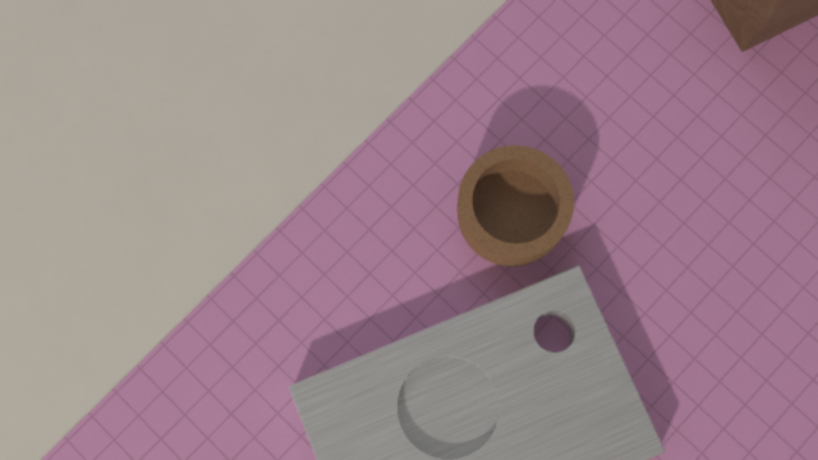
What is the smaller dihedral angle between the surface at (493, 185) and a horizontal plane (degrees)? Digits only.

1

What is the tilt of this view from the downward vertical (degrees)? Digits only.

12

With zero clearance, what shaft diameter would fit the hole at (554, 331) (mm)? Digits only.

13

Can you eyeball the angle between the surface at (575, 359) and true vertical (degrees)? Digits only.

90

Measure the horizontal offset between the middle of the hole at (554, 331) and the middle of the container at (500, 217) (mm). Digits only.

41

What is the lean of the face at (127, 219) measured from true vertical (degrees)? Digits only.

90

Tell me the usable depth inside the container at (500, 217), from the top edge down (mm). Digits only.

13

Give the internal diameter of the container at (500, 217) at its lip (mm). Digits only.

27

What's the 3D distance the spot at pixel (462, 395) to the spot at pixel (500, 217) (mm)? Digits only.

58

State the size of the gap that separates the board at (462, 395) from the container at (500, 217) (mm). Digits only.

7

